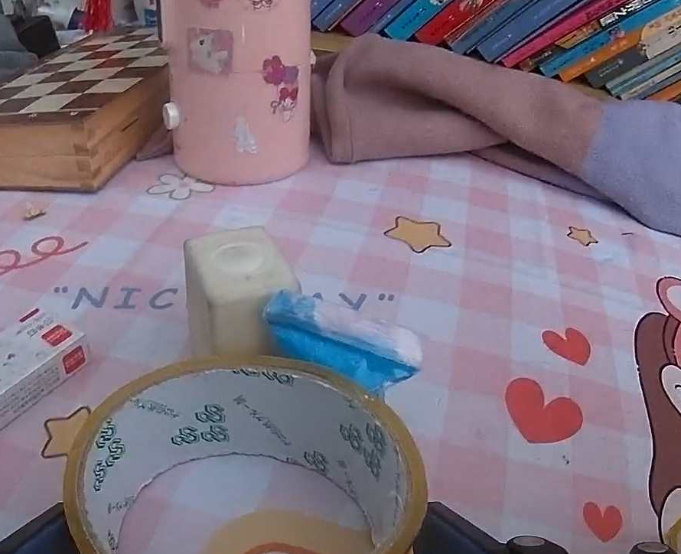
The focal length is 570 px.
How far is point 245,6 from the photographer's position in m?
0.271

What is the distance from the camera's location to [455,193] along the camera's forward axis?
0.347 metres

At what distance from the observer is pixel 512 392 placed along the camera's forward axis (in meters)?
0.218

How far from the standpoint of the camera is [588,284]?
0.287m

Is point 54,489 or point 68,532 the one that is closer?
point 68,532

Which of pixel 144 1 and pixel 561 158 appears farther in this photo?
pixel 144 1

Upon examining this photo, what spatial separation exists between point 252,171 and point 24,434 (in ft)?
0.656

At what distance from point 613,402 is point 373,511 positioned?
0.429ft

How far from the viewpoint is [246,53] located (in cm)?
28.6

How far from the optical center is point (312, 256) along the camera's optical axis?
278 millimetres

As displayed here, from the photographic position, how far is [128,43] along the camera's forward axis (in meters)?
0.449

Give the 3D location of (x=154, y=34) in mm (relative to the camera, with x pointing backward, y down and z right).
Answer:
(-480, -233, -162)

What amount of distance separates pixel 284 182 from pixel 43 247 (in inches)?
5.61

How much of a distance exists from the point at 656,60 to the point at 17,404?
55.1 cm

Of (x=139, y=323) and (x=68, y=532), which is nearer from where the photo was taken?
(x=68, y=532)

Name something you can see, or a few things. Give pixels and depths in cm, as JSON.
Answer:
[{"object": "cream cube", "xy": [239, 290], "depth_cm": 16.8}, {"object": "blue packet", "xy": [342, 340], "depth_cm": 16.4}]

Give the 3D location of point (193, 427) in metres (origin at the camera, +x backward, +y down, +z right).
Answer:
(-0.155, 0.043, -0.042)

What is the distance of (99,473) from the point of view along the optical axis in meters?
0.121
